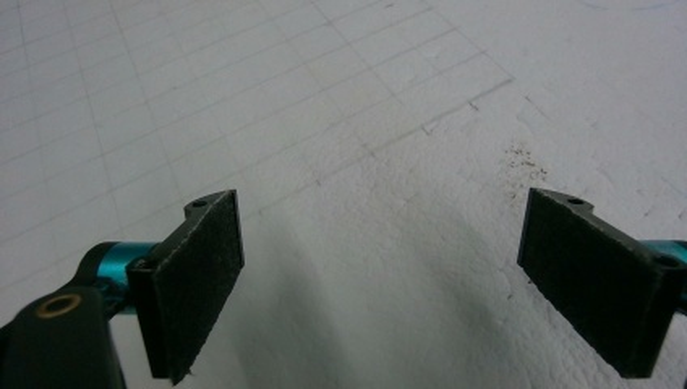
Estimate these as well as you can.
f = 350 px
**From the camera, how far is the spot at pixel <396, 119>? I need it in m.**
0.144 metres

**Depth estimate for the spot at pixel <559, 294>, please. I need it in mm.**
81 millimetres

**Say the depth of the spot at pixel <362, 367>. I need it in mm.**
102 millimetres

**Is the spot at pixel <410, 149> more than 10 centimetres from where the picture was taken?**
yes

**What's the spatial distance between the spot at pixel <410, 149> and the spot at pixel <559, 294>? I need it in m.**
0.072 metres

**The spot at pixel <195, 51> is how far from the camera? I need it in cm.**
17.4 centimetres

